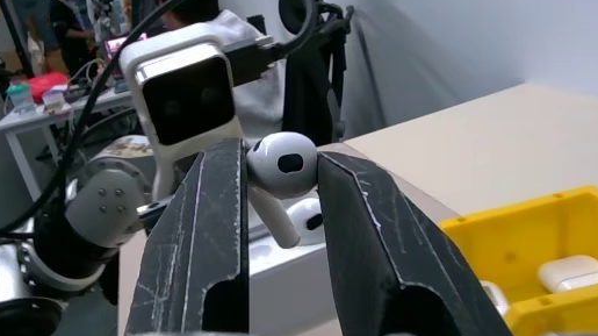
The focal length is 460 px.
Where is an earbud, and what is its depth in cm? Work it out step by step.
Pixel: (282, 162)
Edge pixels: (281, 133), (281, 198)
Size in pixels = 198 - 133 = 65 px
True size ~ 1.5 cm
Distance from the camera = focal length * true size / size in pixels = 460 * 1.5 / 65 = 10.6 cm
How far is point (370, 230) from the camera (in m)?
0.07
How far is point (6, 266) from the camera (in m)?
0.33
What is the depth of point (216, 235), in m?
0.07
